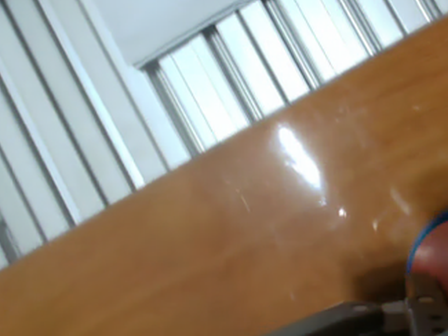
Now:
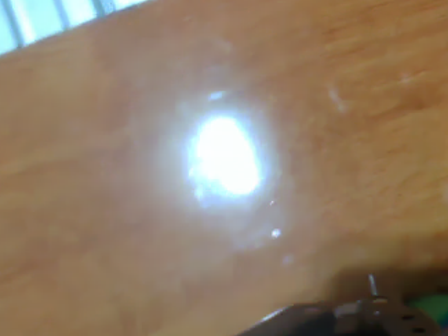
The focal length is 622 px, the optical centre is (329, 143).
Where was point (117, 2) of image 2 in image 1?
[206, 142]
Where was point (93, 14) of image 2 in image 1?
[187, 155]
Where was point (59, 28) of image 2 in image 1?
[163, 171]
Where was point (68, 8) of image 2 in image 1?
[167, 154]
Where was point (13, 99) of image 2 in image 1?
[133, 237]
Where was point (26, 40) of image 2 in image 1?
[138, 185]
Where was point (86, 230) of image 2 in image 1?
out of view
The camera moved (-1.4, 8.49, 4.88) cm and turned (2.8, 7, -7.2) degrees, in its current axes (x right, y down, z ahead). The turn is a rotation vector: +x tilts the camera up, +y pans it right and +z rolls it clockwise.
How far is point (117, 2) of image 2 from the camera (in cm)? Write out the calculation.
In image 1: (206, 142)
Lens distortion: small
Without the rotation = (206, 142) rotated by (-2.8, -7, 7.2) degrees = (124, 152)
Parallax in y = 152 − 2 = 150 px
Pixels from centre = 152 − 143 = 9 px
Depth = (focal length × move down − pixels from centre × move ahead) ÷ parallax = (622 × 8.49 − 9 × 4.88) ÷ 150 = (5280.78 − 43.92) ÷ 150 = 5236.86 ÷ 150 = 34.9 cm
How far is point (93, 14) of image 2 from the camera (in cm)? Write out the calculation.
In image 1: (187, 155)
Lens distortion: small
Without the rotation = (187, 155) rotated by (-2.8, -7, 7.2) degrees = (102, 163)
Parallax in y = 163 − 14 = 149 px
Pixels from centre = 163 − 143 = 20 px
Depth = (focal length × move down − pixels from centre × move ahead) ÷ parallax = (622 × 8.49 − 20 × 4.88) ÷ 149 = (5280.78 − 97.6) ÷ 149 = 5183.18 ÷ 149 = 34.8 cm
